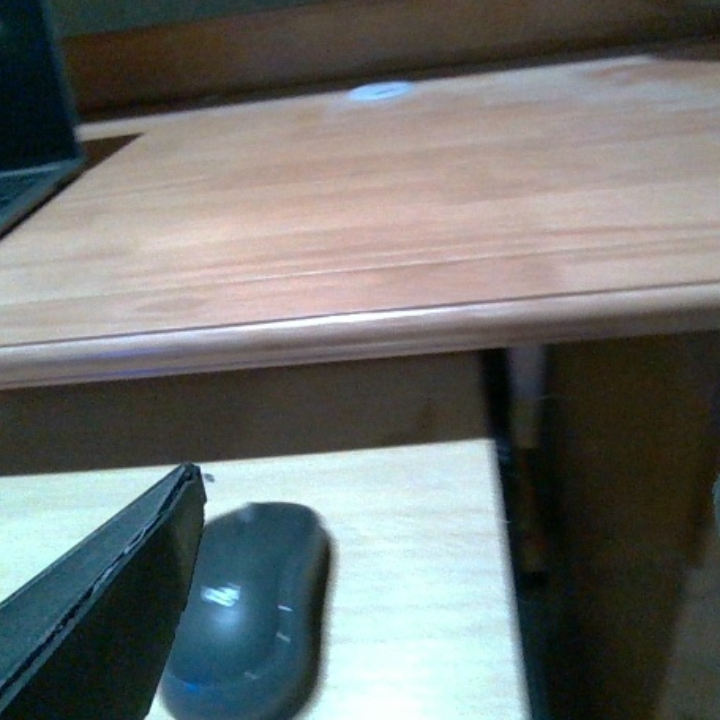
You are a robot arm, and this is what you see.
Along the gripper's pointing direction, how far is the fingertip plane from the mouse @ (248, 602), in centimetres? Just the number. 6.8
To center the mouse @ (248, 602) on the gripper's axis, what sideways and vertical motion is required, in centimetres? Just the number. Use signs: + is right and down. (-6.2, 11.5)
